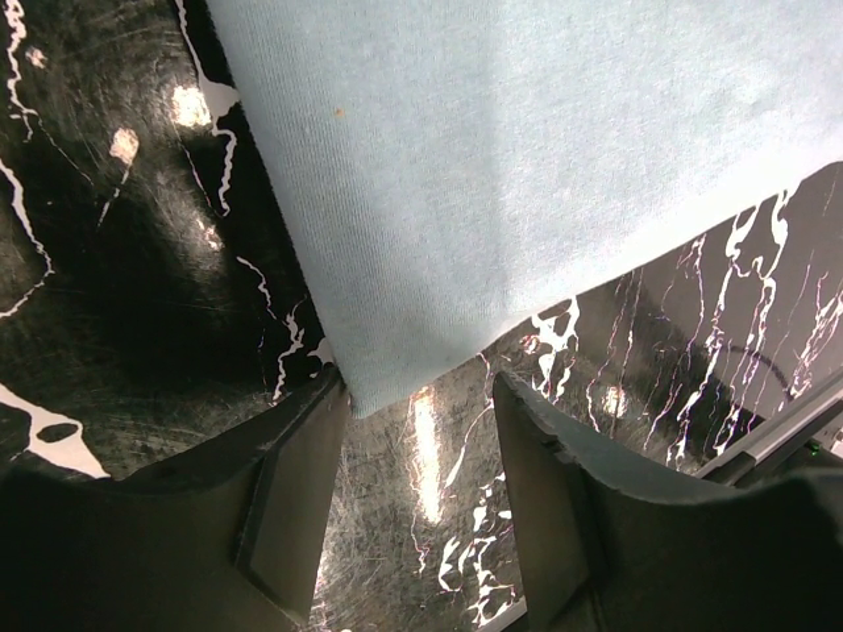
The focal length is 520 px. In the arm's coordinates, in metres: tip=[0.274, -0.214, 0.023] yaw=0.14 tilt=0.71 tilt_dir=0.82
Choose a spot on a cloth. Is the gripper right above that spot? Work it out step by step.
Cloth: at (476, 158)
Where the gripper would land: (412, 384)
Error right in the image ≈ 0.017 m
Error up in the image ≈ 0.063 m
Image right, in the arm's axes = (cos(yaw), sin(yaw)) = (cos(0.14), sin(0.14)) = (0.990, 0.140)
Image up, in the arm's axes = (-sin(yaw), cos(yaw)) = (-0.140, 0.990)
Move = error right × image right + error up × image up = 0.017 × (0.990, 0.140) + 0.063 × (-0.140, 0.990) = (0.008, 0.065) m
Target = tip + move = (0.274, -0.214) + (0.008, 0.065) = (0.282, -0.149) m
Distance to move = √(0.008² + 0.065²) = 0.065 m
Lined up (within 0.02 m)? 0.065 ≥ 0.02, so no
